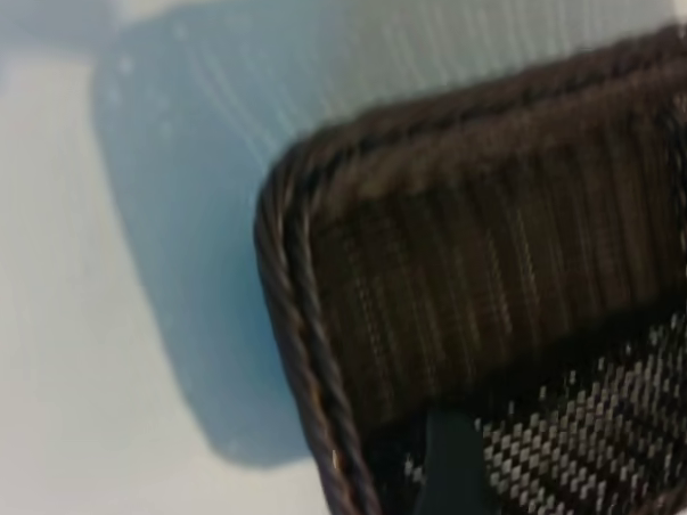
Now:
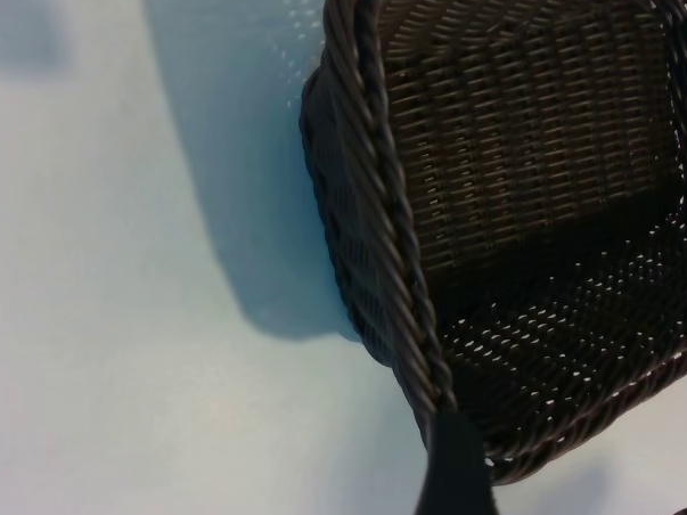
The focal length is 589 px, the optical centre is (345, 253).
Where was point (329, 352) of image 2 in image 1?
[303, 479]
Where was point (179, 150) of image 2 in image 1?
[144, 301]
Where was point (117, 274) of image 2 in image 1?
[82, 423]
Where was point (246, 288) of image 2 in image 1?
[214, 425]
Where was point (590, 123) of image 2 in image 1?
[583, 238]
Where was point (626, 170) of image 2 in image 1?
[624, 282]
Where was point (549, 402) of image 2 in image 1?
out of view
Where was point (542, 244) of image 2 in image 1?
[530, 363]
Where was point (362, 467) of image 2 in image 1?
out of view
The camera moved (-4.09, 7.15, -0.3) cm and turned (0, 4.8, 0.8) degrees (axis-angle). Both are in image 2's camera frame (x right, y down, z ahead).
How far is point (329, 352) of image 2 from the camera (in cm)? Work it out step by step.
Same point in image 1: (303, 479)
Lens distortion: small
With the camera's turn undone = (303, 479) rotated by (0, -4.8, -0.8) degrees = (256, 482)
Parallax in y = 482 - 352 = 130 px
Pixels from centre = 482 - 253 = 229 px
Depth = (focal length × move down - pixels from centre × move ahead) / parallax = (589 × 7.15 - 229 × (-0.3)) / 130 = (4211.35 - (-68.7)) / 130 = 4280.05 / 130 = 32.9 cm
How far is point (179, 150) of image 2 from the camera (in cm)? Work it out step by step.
Same point in image 1: (144, 301)
Lens distortion: small
With the camera's turn undone = (144, 301) rotated by (0, -4.8, -0.8) degrees = (88, 306)
Parallax in y = 306 - 150 = 156 px
Pixels from centre = 306 - 253 = 53 px
Depth = (focal length × move down - pixels from centre × move ahead) / parallax = (589 × 7.15 - 53 × (-0.3)) / 156 = (4211.35 - (-15.9)) / 156 = 4227.25 / 156 = 27.1 cm
